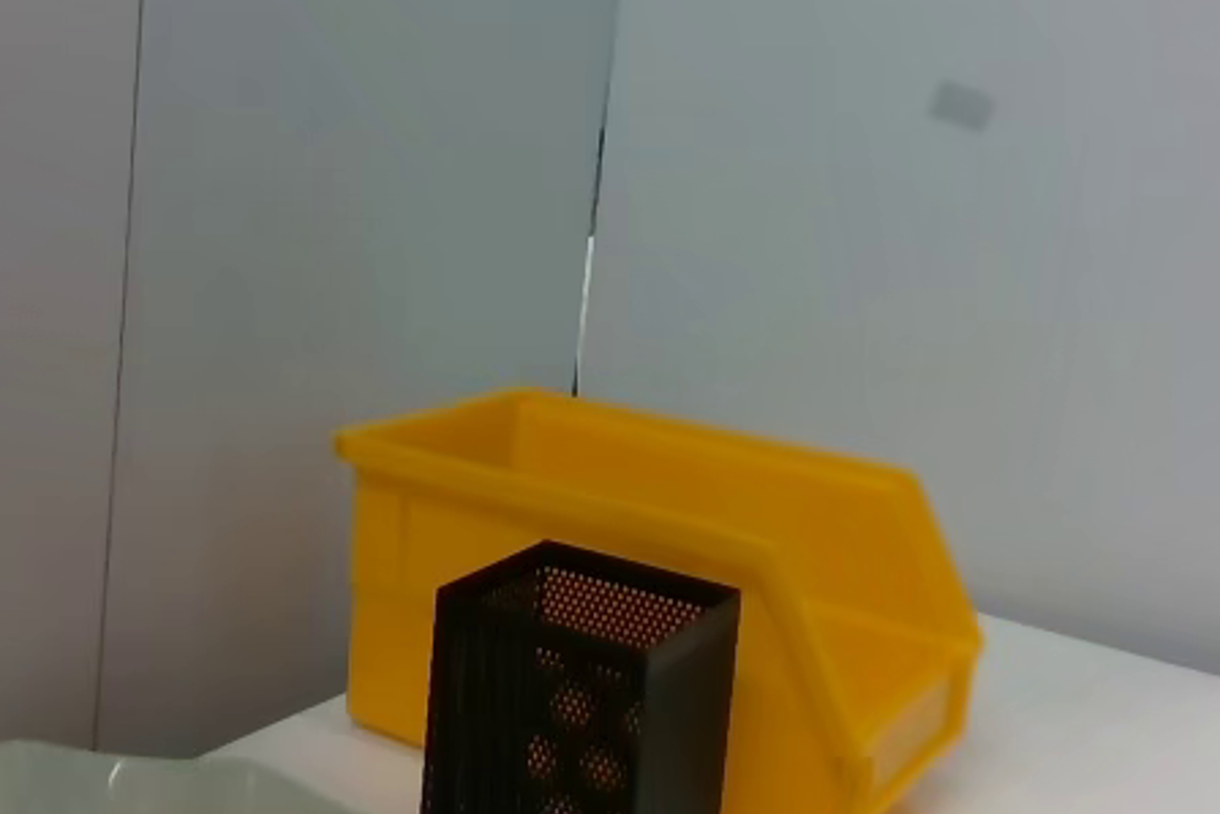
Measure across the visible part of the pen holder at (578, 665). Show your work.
Real size ≈ 9.3 cm
Opposite edges: (429, 729), (725, 751)
Size in the image = √((725 - 429)² + (751 - 729)²) = 297 px
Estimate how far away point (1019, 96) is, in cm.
83.9
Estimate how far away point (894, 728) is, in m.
0.560
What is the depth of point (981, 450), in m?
0.868
